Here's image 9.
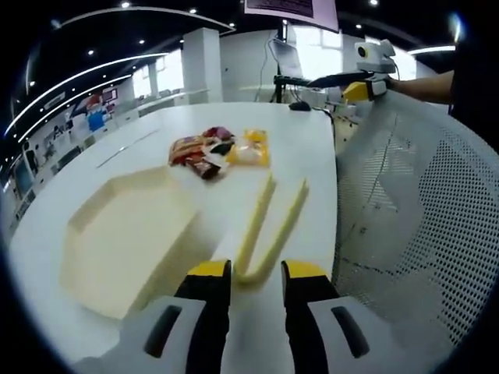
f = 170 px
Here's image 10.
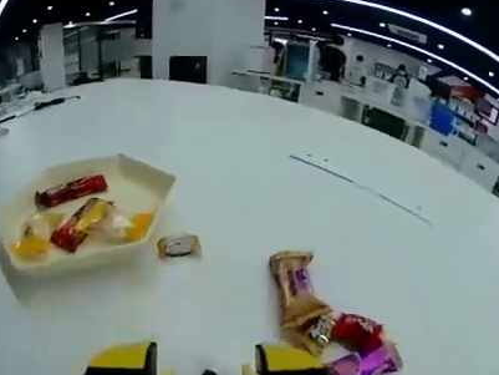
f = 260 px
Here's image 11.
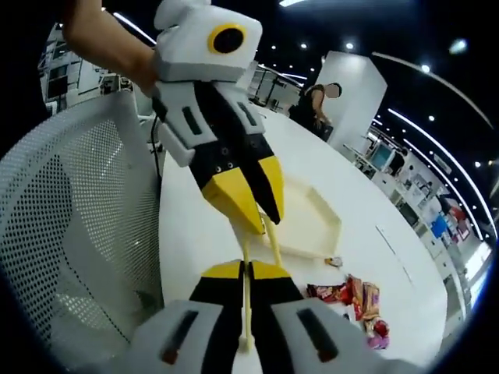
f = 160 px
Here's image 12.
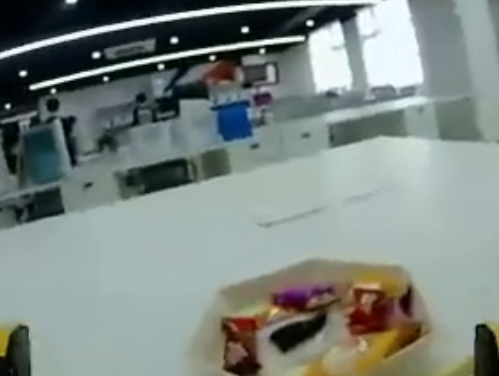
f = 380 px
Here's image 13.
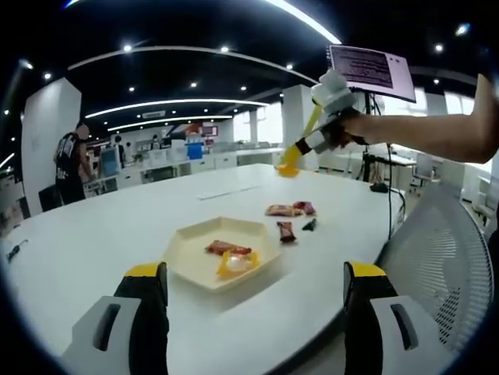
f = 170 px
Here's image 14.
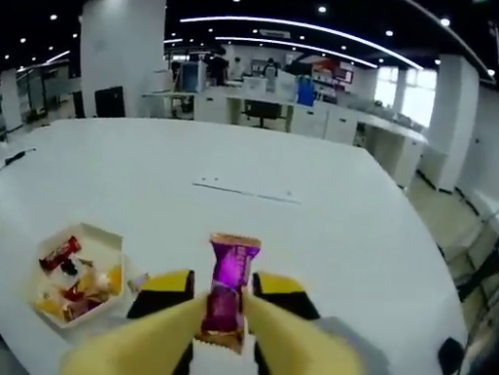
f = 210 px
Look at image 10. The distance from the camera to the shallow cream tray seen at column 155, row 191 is thirty centimetres.
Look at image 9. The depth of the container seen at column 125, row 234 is fourteen centimetres.
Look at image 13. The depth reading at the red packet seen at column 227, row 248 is twenty-nine centimetres.
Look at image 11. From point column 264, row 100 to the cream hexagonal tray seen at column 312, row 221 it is six hundred thirty-three centimetres.
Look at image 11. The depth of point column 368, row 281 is twenty-two centimetres.
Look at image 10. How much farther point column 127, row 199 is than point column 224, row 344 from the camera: twelve centimetres.
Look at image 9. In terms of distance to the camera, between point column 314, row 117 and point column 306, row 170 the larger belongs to point column 314, row 117.
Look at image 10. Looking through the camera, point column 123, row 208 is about twenty-seven centimetres away.
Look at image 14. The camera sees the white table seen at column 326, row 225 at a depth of forty-four centimetres.
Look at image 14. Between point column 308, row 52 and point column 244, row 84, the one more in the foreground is point column 244, row 84.
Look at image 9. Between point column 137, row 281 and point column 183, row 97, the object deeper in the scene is point column 183, row 97.
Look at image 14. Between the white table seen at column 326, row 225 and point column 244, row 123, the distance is three hundred eight centimetres.
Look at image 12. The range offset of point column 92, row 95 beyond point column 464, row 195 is four hundred forty-nine centimetres.
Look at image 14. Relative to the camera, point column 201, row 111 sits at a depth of two hundred twenty-six centimetres.
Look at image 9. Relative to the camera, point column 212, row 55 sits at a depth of three hundred two centimetres.
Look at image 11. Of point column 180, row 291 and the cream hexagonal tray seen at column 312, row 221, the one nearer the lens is point column 180, row 291.
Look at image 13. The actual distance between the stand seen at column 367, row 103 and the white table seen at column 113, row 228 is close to one hundred forty-one centimetres.
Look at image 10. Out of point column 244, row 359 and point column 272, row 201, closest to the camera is point column 244, row 359.
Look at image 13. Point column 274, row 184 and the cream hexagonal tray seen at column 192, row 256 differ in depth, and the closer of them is the cream hexagonal tray seen at column 192, row 256.
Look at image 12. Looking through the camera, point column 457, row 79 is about three hundred sixty-five centimetres away.
